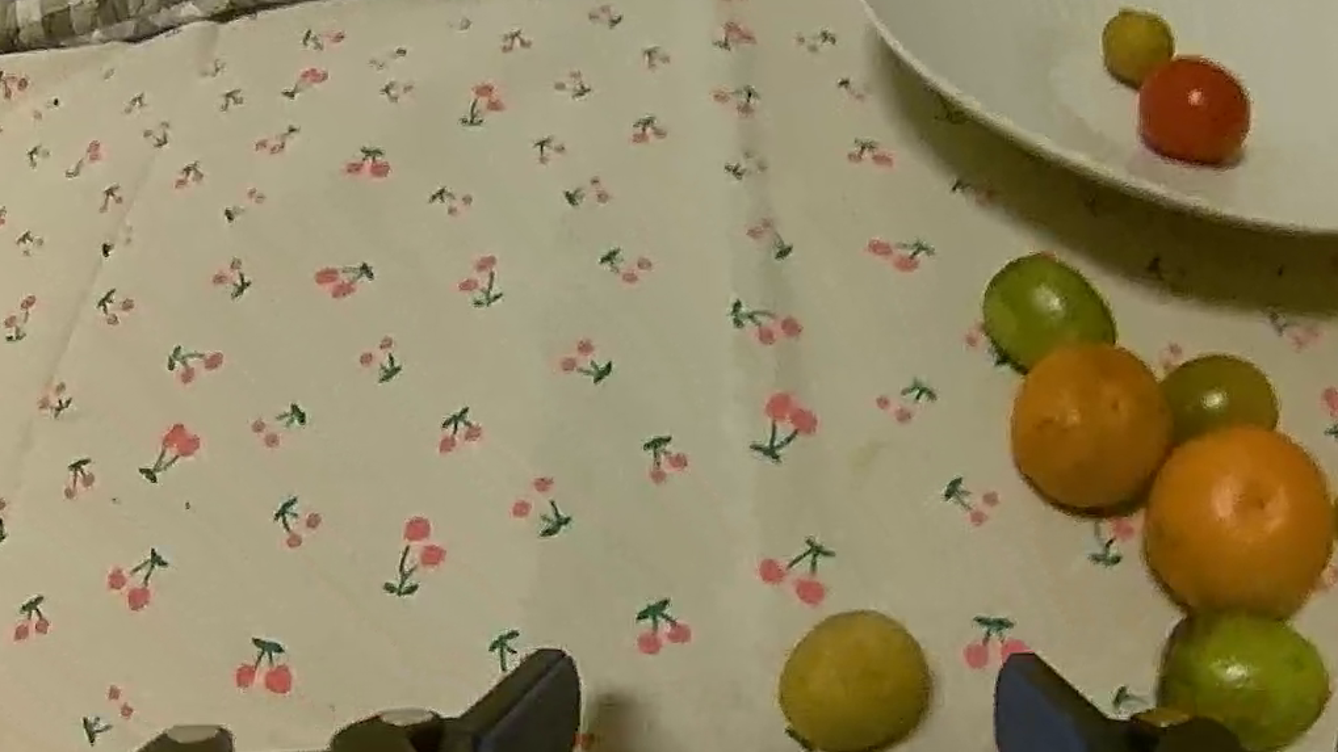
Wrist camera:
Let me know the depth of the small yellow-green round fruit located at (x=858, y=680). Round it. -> Roughly 7 inches
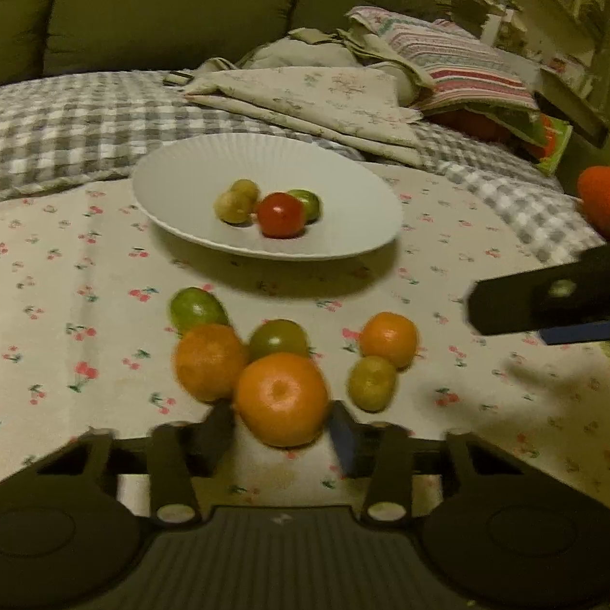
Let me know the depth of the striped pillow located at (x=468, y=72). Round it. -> Roughly 18 inches
